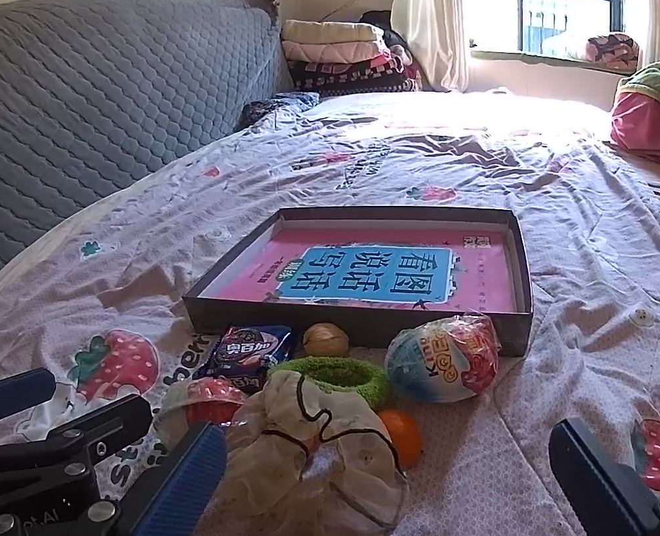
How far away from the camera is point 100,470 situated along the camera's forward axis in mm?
231

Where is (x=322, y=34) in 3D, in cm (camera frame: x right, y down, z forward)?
(-7.8, -120.3, 184.7)

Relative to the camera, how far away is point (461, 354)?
23.0cm

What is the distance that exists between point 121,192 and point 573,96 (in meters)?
2.918

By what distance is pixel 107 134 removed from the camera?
34.44 inches

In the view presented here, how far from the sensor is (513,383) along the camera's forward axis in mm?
253

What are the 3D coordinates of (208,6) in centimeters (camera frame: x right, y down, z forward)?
(-51.0, -102.4, 130.3)

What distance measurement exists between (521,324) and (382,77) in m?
1.951

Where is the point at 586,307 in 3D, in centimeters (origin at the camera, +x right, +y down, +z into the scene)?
(23.0, 3.2, 31.1)

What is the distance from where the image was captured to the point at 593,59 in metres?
2.201

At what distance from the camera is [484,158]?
2.405 ft

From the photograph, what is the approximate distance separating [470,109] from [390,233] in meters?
0.888

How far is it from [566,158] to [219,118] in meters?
1.123

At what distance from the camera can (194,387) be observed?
23.7cm

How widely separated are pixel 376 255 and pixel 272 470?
312 millimetres

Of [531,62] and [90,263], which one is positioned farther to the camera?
[531,62]

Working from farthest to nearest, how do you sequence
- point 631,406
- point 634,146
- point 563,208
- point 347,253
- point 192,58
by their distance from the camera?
point 192,58 > point 634,146 > point 563,208 > point 347,253 > point 631,406

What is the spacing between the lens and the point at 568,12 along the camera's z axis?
2.597m

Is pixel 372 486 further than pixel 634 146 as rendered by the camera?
No

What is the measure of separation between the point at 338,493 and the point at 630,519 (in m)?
0.142

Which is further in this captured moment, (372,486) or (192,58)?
(192,58)

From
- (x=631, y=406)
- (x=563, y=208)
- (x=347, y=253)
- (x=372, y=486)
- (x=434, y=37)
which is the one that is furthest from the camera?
(x=434, y=37)

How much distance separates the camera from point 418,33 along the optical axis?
7.726ft
